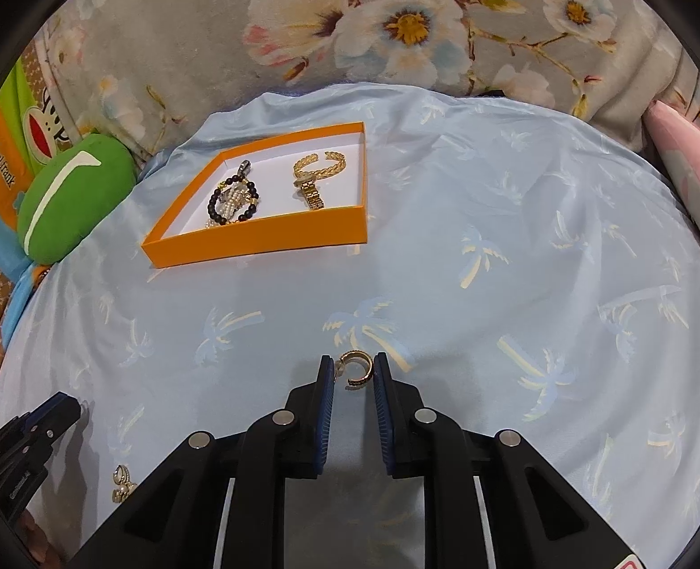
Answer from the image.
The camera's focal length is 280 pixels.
**Tell me which of the spot at (334, 471) and the spot at (274, 246) is more distant from the lens.
a: the spot at (334, 471)
b: the spot at (274, 246)**
b

**Tell me which of the spot at (198, 420) and the spot at (485, 463) is more distant from the lens.
a: the spot at (198, 420)
b: the spot at (485, 463)**
a

**Tell me which of the spot at (477, 271) and the spot at (514, 99) is more distant from the lens.
a: the spot at (514, 99)
b: the spot at (477, 271)**
a

**Can you tell how far the spot at (368, 82) is from the camera?
a: 0.17 meters
b: 0.36 meters**
b

**How much distance lies between the spot at (198, 420) and the spot at (274, 246), point to point?
a: 0.08 meters
b: 0.13 meters**
b

